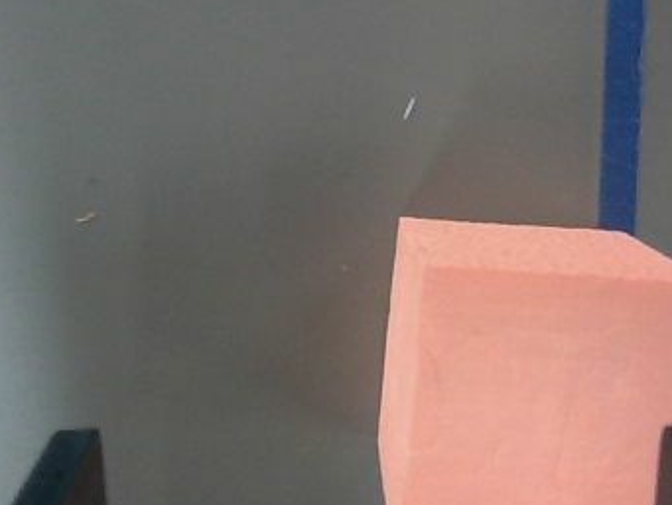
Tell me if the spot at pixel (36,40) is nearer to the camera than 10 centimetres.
No
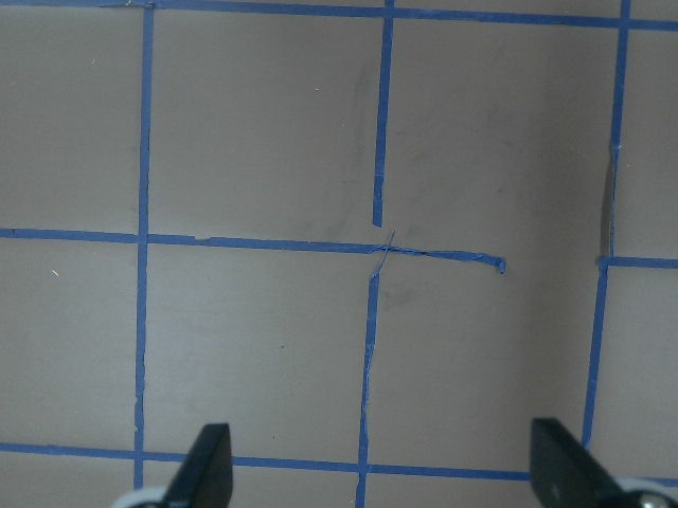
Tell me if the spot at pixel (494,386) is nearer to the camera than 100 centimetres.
Yes
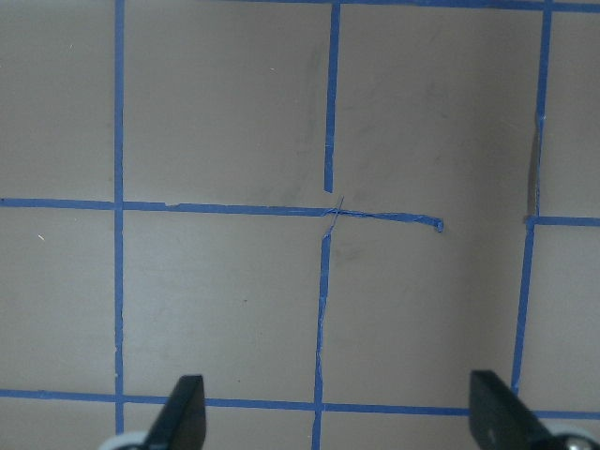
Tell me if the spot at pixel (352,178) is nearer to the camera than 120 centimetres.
Yes
